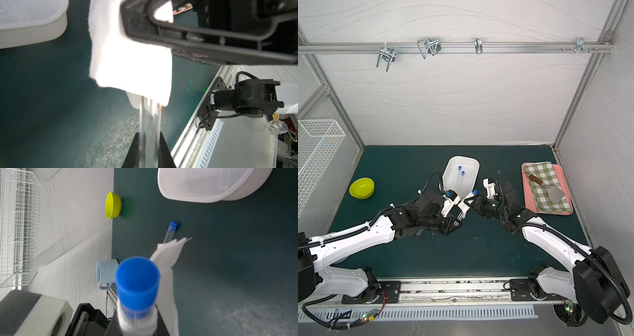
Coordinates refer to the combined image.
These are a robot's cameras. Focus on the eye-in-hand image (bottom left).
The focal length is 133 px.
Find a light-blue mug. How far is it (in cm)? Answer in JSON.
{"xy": [105, 274], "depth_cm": 55.2}
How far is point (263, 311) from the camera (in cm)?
16.7
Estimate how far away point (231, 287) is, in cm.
20.0
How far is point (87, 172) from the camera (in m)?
0.673
